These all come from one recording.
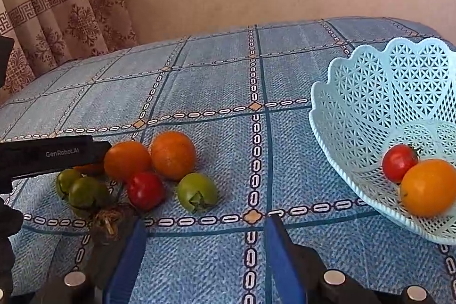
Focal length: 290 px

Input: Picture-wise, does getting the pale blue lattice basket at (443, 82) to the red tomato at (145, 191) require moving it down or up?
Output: Down.
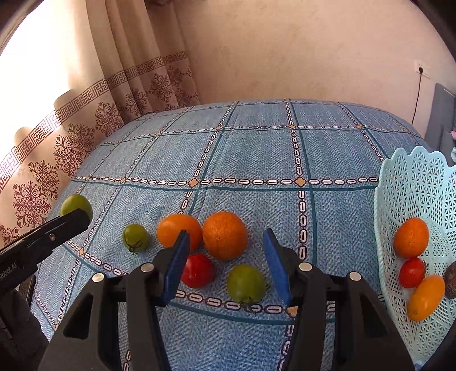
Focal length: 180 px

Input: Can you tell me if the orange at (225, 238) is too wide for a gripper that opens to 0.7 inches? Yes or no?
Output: Yes.
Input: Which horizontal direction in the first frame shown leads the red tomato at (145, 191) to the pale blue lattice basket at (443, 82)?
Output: Right.
